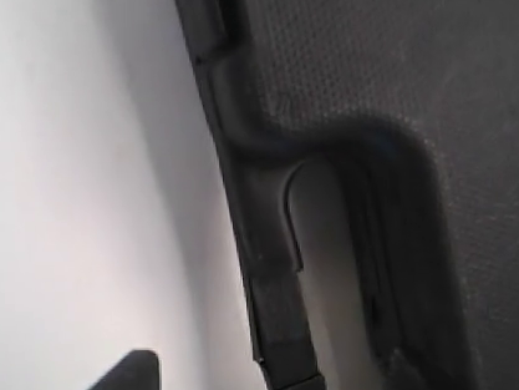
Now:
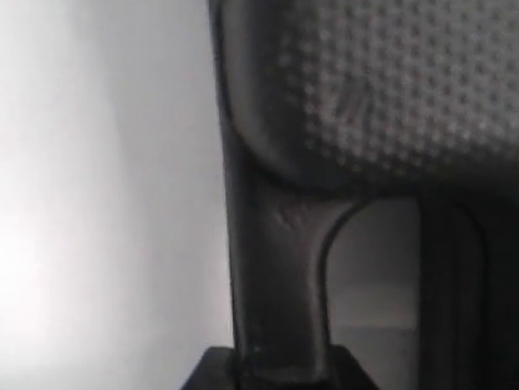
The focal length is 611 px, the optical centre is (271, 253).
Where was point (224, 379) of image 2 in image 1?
on the gripper
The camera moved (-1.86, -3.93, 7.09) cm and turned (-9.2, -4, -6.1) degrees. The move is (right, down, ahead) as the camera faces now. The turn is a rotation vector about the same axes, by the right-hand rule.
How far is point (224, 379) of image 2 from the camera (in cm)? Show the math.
In image 1: it moves with the camera, so can't triangulate
Depth ≈ 10.1 cm
